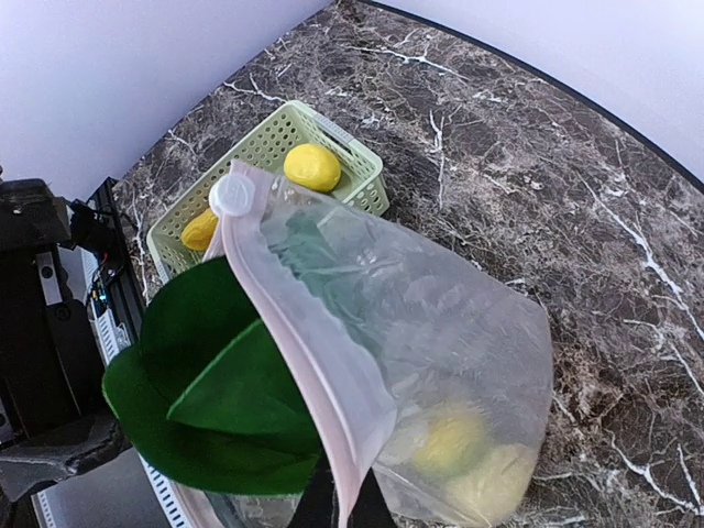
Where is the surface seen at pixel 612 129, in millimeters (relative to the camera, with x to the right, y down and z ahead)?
(372, -186, 404)

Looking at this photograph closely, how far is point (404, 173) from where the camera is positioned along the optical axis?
1.599ft

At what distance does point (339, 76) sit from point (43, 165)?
2.242 feet

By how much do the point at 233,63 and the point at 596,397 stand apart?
0.90 m

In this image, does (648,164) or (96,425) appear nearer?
(96,425)

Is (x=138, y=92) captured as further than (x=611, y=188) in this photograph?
Yes

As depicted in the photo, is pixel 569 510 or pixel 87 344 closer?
pixel 87 344

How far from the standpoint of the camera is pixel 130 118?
0.71 metres

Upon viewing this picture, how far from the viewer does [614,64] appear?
0.36 metres

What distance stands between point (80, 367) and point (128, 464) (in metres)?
0.46

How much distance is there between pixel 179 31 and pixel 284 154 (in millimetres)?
415

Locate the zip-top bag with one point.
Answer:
(462, 319)

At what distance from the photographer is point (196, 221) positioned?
19.70 inches

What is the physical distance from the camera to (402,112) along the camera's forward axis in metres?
0.53

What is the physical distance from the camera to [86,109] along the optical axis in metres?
0.63

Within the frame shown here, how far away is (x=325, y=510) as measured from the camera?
0.202 ft

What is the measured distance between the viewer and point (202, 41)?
67.8cm

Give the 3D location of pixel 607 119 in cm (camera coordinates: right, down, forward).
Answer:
(37.3, -20.4, 41.1)
